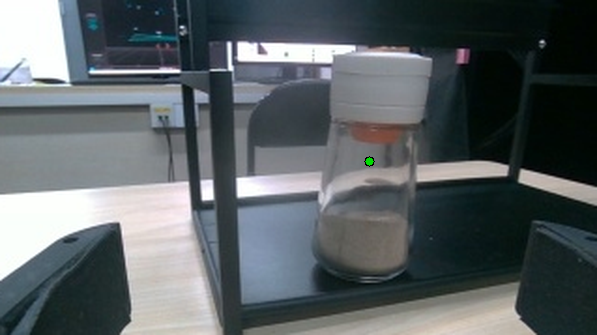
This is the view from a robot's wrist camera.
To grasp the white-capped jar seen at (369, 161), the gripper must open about 7.3 centimetres.
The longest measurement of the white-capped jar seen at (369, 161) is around 16.8 centimetres.
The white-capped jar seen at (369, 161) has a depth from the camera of 30.3 centimetres.
